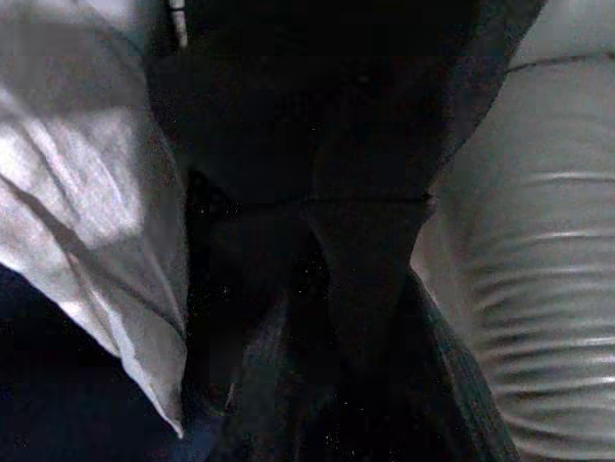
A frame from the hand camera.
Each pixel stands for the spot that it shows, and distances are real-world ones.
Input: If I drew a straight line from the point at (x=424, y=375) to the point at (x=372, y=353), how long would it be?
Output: 0.8 centimetres
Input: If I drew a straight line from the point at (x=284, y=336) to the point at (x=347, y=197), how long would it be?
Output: 2.3 centimetres
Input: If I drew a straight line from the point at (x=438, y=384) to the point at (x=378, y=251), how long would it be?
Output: 2.1 centimetres
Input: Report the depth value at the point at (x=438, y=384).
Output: 5.9 centimetres
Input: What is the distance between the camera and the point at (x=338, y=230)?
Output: 6.0 centimetres
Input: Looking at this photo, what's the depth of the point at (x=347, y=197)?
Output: 5.9 centimetres
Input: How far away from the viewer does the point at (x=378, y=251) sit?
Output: 6.2 centimetres
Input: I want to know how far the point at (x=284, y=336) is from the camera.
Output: 6.3 centimetres
